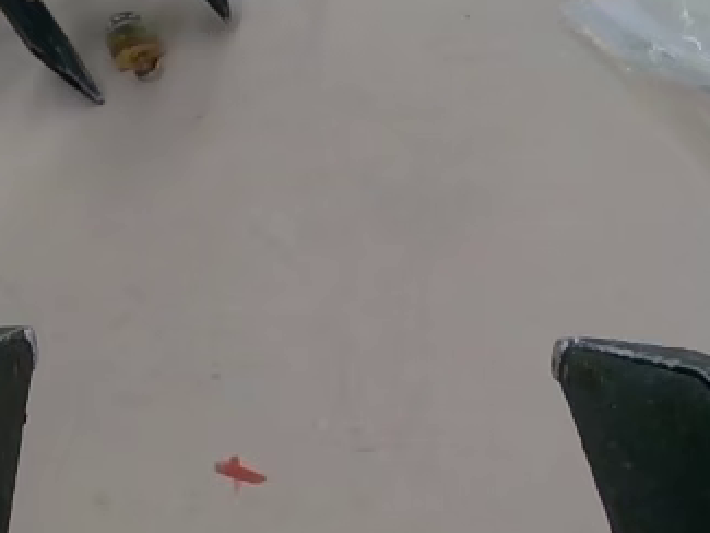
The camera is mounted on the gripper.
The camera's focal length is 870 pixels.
Question: Is pixel <621, 81> at a shallower depth than pixel <202, 411>? Answer yes or no.
Answer: No.

Question: From where this photo was taken, how far away is pixel <431, 105>? Report lengths in millimeters. Number only.
Answer: 357

Question: please estimate depth for pixel <575, 258>
Report lengths in millimeters. Number only.
Answer: 293

